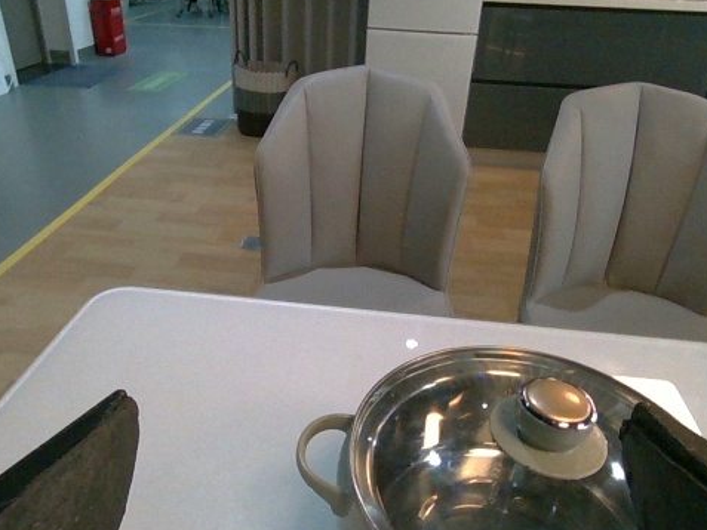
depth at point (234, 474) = 0.530 meters
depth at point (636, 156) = 1.325 meters
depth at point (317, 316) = 0.776 meters
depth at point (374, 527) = 0.325 meters
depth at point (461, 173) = 1.285 meters
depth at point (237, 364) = 0.679 meters
